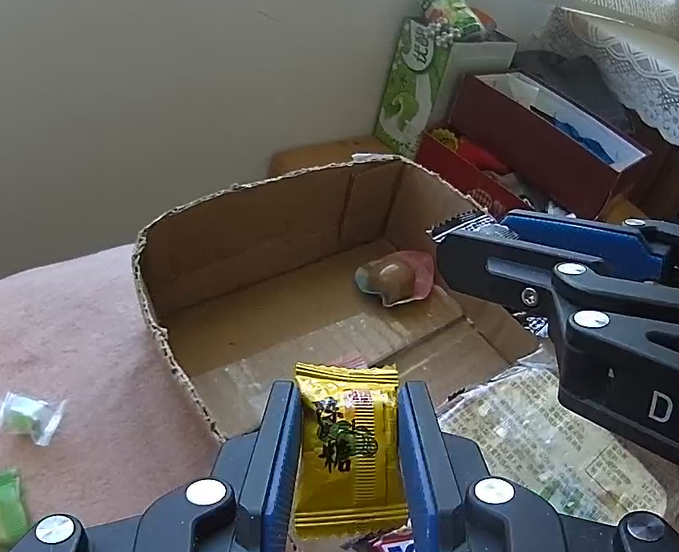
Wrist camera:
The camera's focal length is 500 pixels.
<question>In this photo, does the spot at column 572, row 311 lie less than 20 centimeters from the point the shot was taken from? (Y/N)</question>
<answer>Y</answer>
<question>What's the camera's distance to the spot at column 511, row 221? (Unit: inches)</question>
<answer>6.4 inches</answer>
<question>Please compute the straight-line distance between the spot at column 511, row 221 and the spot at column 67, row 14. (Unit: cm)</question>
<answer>57.0 centimeters</answer>
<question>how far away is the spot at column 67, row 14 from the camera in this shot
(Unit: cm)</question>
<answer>47.3 centimeters</answer>
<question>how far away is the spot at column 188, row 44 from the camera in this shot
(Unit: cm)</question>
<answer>60.3 centimeters</answer>
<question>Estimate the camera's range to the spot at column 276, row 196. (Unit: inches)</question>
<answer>9.9 inches</answer>
